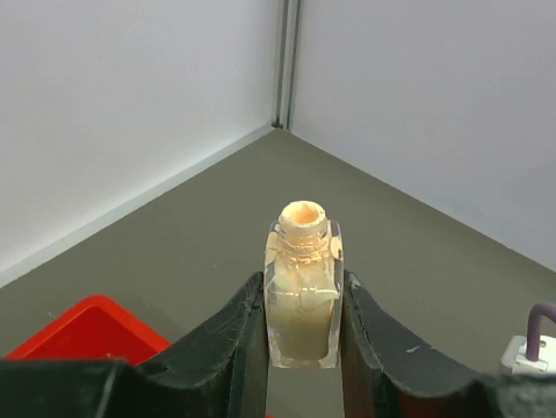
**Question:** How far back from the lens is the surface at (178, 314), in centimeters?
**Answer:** About 52.1 centimeters from the camera.

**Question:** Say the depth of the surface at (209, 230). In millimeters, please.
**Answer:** 623 millimeters.

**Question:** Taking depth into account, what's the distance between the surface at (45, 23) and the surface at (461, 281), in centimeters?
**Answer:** About 56.2 centimeters apart.

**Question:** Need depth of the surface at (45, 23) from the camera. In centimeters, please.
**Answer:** Looks like 47.1 centimeters.

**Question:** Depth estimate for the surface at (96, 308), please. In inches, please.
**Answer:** I'd say 16.8 inches.

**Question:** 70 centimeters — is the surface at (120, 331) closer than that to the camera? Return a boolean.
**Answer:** true

